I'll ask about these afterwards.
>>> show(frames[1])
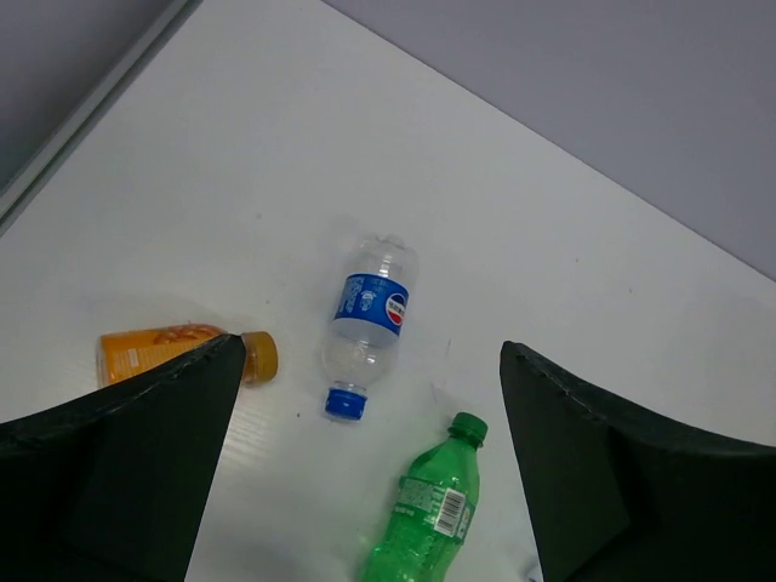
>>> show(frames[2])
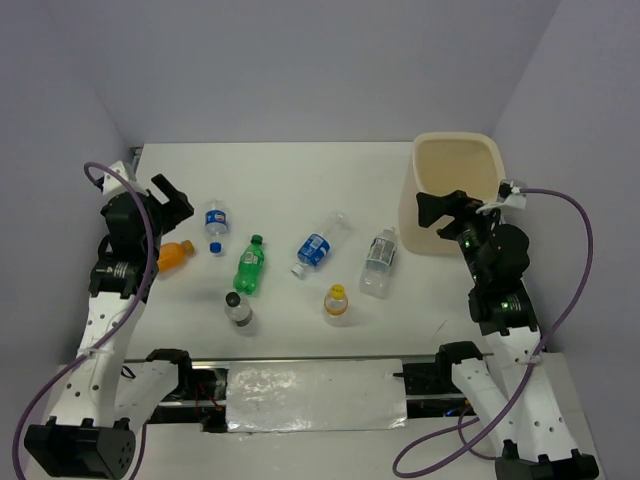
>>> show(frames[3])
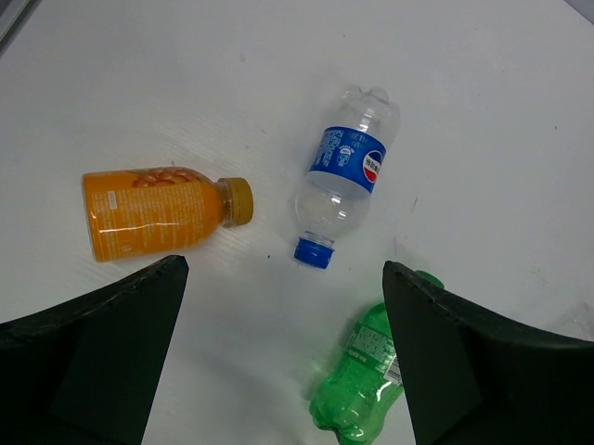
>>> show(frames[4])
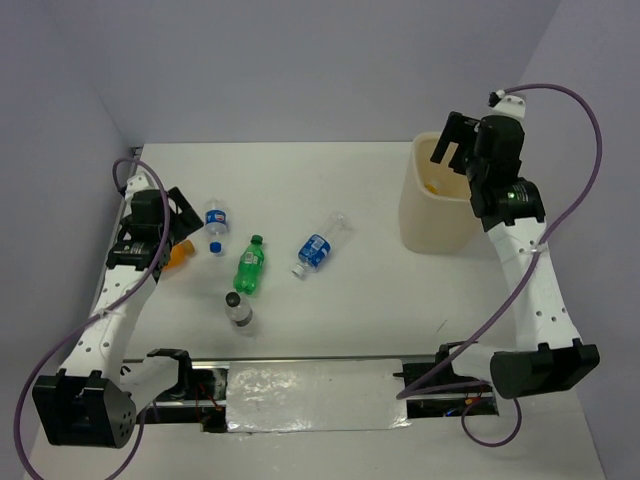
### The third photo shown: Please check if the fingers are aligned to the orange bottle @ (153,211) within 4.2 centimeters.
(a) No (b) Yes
(a)

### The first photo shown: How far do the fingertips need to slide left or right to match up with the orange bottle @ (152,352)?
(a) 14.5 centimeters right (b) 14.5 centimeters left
(b)

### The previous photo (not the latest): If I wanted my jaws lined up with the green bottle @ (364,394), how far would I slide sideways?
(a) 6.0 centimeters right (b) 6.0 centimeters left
(a)

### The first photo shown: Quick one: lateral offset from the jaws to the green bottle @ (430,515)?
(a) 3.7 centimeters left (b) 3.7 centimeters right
(b)

